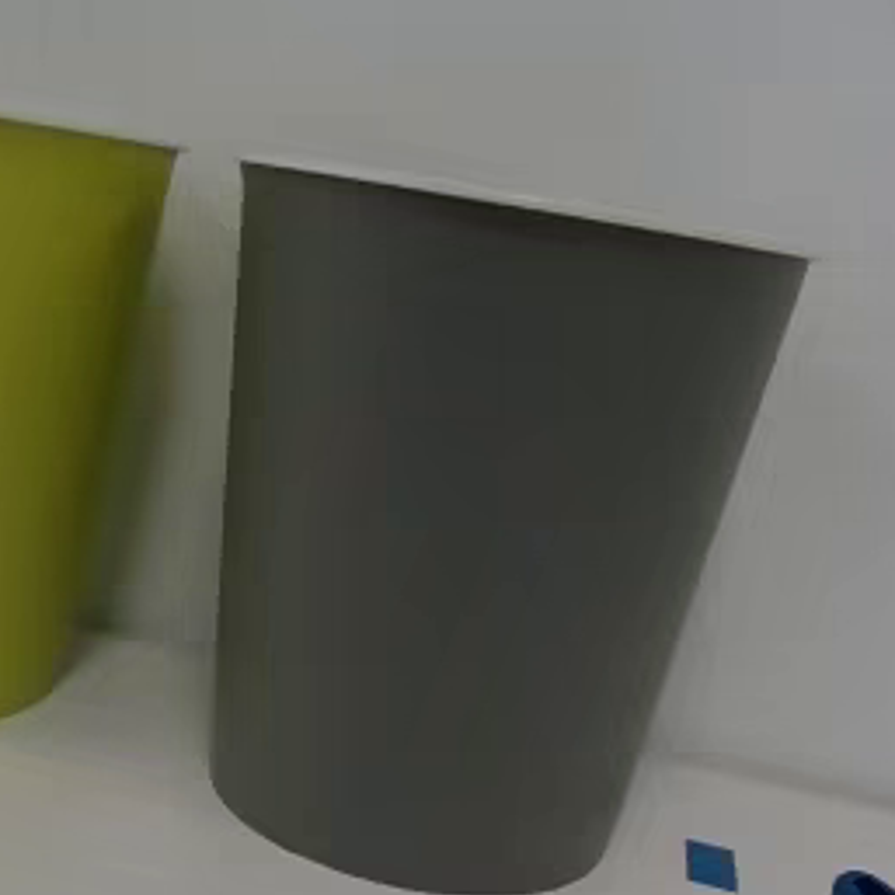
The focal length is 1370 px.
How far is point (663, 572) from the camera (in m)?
0.448
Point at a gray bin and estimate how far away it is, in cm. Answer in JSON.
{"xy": [468, 524], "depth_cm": 42.2}
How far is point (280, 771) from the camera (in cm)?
47.5
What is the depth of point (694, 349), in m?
0.410
